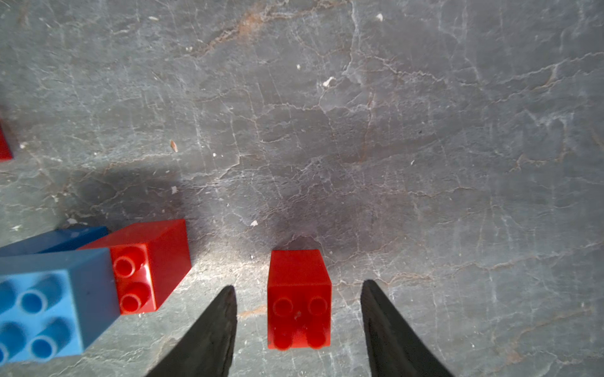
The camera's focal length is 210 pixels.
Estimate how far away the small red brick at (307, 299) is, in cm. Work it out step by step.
Real size ≈ 3.0 cm
Opposite edges: (267, 300), (331, 299)
Size in the image = √((331 − 267)² + (300 − 299)²) = 64 px
Depth = focal length × real size ÷ size in the image = 210 × 3.0 ÷ 64 = 9.8 cm
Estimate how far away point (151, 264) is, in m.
0.10
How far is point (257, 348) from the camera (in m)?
0.15
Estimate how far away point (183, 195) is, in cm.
13.3
